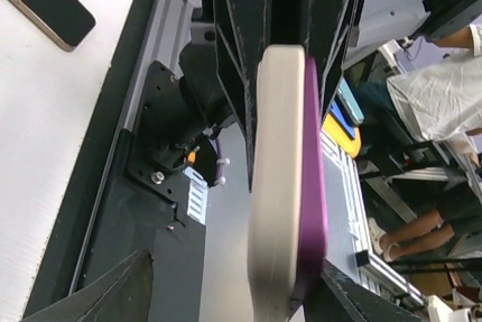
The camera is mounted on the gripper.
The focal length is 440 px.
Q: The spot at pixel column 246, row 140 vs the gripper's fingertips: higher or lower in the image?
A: higher
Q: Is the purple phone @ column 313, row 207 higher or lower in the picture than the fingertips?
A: higher
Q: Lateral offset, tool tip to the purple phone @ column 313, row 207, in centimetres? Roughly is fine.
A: 2cm to the right
